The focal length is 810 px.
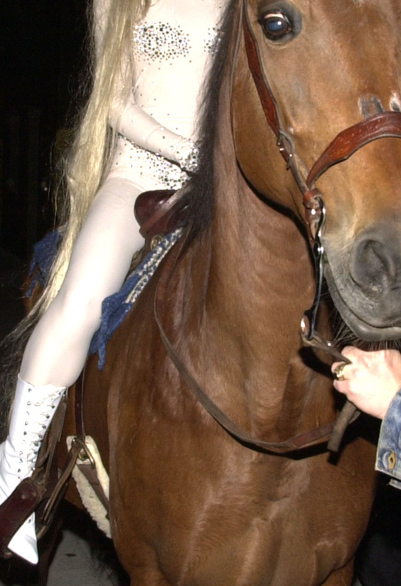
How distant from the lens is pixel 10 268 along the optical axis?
1871cm

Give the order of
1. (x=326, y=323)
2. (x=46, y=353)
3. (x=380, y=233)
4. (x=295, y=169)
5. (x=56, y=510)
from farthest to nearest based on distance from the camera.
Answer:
1. (x=56, y=510)
2. (x=46, y=353)
3. (x=326, y=323)
4. (x=295, y=169)
5. (x=380, y=233)

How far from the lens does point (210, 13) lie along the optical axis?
2.98 metres

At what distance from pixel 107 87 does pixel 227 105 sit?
83 centimetres

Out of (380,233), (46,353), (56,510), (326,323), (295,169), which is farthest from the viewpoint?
(56,510)

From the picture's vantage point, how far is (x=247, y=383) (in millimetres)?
2304

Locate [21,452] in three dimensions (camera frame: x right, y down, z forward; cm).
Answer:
(-66, 59, 308)

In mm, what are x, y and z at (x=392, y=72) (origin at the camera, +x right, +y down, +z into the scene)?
(410, -470, 1676)

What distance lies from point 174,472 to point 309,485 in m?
0.40

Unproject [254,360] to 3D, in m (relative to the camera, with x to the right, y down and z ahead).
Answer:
(0.15, 0.19, 2.25)

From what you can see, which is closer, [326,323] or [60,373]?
[326,323]

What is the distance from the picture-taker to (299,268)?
2129mm

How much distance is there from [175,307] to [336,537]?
86 centimetres

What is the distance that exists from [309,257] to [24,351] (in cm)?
146

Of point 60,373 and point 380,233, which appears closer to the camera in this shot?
point 380,233

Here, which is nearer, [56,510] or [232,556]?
[232,556]

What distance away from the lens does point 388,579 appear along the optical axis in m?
4.05

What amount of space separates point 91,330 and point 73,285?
0.17m

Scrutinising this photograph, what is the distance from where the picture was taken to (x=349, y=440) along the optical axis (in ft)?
8.28

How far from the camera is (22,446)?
3064mm

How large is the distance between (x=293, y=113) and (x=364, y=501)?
54.6 inches

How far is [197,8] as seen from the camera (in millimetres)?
2974

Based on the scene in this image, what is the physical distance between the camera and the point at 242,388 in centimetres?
233
